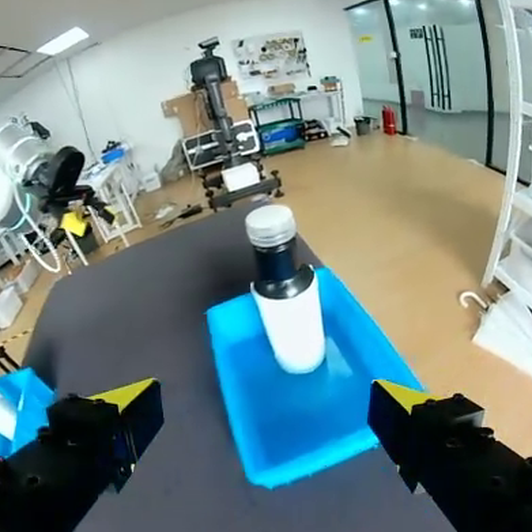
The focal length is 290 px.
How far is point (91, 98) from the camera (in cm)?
274.3
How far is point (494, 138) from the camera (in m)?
2.166
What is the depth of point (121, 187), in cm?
252.3
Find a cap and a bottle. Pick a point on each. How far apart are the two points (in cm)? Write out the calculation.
Cap: at (271, 225), depth ~ 22.3 cm
Bottle: at (286, 286), depth ~ 25.5 cm
Gap across the image ~ 5.0 cm
Depth gap = 25.5 - 22.3 = 3.2 cm
Total distance = sqrt(gap across the image**2 + depth gap**2) = sqrt(5.0**2 + 3.2**2) = 5.9 cm
